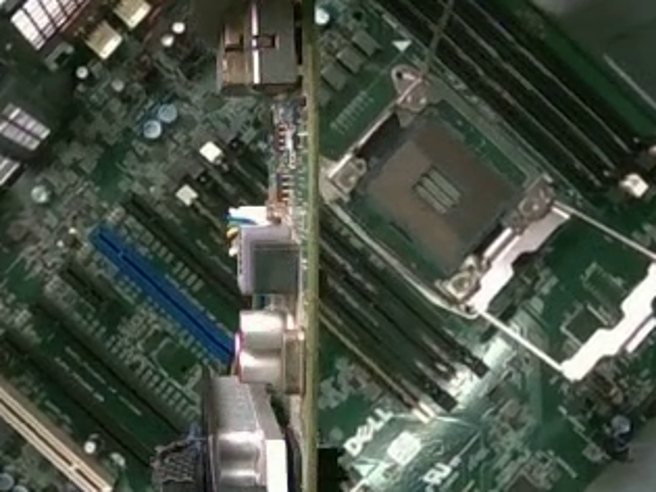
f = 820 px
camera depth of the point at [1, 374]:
346 mm
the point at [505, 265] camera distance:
375 mm
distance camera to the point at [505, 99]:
382 mm
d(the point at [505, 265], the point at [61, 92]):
208 mm
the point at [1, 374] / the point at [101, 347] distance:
46 mm
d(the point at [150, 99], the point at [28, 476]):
177 mm
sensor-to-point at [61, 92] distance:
340 mm
